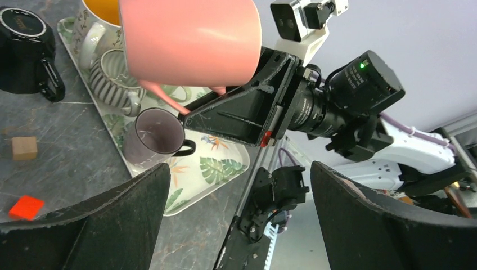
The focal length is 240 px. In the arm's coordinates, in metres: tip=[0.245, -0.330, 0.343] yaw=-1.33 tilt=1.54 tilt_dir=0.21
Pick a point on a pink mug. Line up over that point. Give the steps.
Pink mug: at (193, 41)
Going straight down, the gripper lands at: (102, 256)
Offset right in the image ≈ -0.045 m (as if seen from straight overhead; perspective puts the point's pixel right of the landing spot)
Offset up in the image ≈ 0.087 m
Image right, in the arm's axes = (cos(yaw), sin(yaw)) = (cos(-1.33), sin(-1.33)) = (0.238, -0.971)
Image up, in the arm's axes = (-sin(yaw), cos(yaw)) = (0.971, 0.238)
Move = offset right × image right + offset up × image up = -0.045 × (0.238, -0.971) + 0.087 × (0.971, 0.238) = (0.074, 0.064) m
Target = tip + move = (0.245, -0.330) + (0.074, 0.064) = (0.319, -0.266) m
Length of the move = √(0.074² + 0.064²) = 0.098 m
Lined up before moving (within 0.02 m)? 0.098 ≥ 0.02, so no
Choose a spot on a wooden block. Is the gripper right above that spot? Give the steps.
Wooden block: at (23, 143)
Going straight down, the gripper lands at: (102, 256)
Offset right in the image ≈ -0.148 m
Offset up in the image ≈ 0.122 m
Image right, in the arm's axes = (cos(yaw), sin(yaw)) = (cos(-1.33), sin(-1.33)) = (0.238, -0.971)
Image up, in the arm's axes = (-sin(yaw), cos(yaw)) = (0.971, 0.238)
Move = offset right × image right + offset up × image up = -0.148 × (0.238, -0.971) + 0.122 × (0.971, 0.238) = (0.083, 0.173) m
Target = tip + move = (0.245, -0.330) + (0.083, 0.173) = (0.328, -0.157) m
Length of the move = √(0.083² + 0.173²) = 0.192 m
Lined up (within 0.02 m)? 0.192 ≥ 0.02, so no
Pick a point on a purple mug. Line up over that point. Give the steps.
Purple mug: at (154, 139)
Going straight down, the gripper lands at: (102, 256)
Offset right in the image ≈ 0.026 m
Offset up in the image ≈ 0.210 m
Image right, in the arm's axes = (cos(yaw), sin(yaw)) = (cos(-1.33), sin(-1.33)) = (0.238, -0.971)
Image up, in the arm's axes = (-sin(yaw), cos(yaw)) = (0.971, 0.238)
Move = offset right × image right + offset up × image up = 0.026 × (0.238, -0.971) + 0.210 × (0.971, 0.238) = (0.210, 0.025) m
Target = tip + move = (0.245, -0.330) + (0.210, 0.025) = (0.455, -0.305) m
Length of the move = √(0.210² + 0.025²) = 0.211 m
Lined up before moving (within 0.02 m)? 0.211 ≥ 0.02, so no
